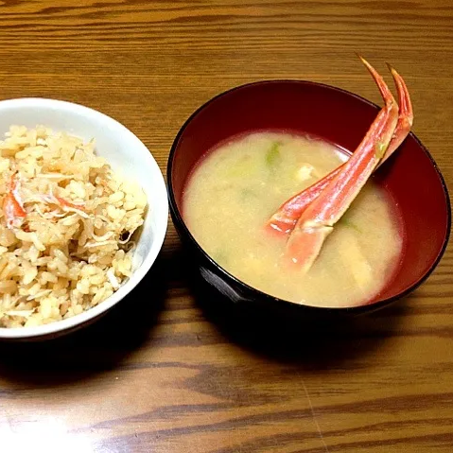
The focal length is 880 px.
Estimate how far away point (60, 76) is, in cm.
46.5
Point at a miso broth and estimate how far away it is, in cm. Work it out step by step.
Pixel: (260, 193)
Edges: (194, 170), (389, 272)
Span in pixels = sqrt((389 - 194)^2 + (272 - 170)^2) = 220 px
Real span: about 9.5 cm
Distance = focal length * real span / span in pixels = 880 * 9.5 / 220 = 38.0 cm
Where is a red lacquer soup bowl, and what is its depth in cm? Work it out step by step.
Pixel: (332, 128)
Edges: (184, 124), (449, 232)
Span in pixels = sqrt((449 - 184)^2 + (232 - 124)^2) = 286 px
Real span: about 12.6 cm
Distance = focal length * real span / span in pixels = 880 * 12.6 / 286 = 38.8 cm
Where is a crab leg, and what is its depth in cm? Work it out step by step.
Pixel: (341, 187)
Edges: (292, 267), (394, 100)
Span in pixels = sqrt((394 - 292)^2 + (267 - 100)^2) = 196 px
Real span: about 8.2 cm
Distance = focal length * real span / span in pixels = 880 * 8.2 / 196 = 36.8 cm
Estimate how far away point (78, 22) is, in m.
0.494
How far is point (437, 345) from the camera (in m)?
0.376
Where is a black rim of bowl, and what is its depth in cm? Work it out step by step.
Pixel: (254, 289)
Edges: (169, 153), (430, 272)
Span in pixels = sqrt((430 - 169)^2 + (272 - 153)^2) = 287 px
Real span: about 11.2 cm
Distance = focal length * real span / span in pixels = 880 * 11.2 / 287 = 34.3 cm
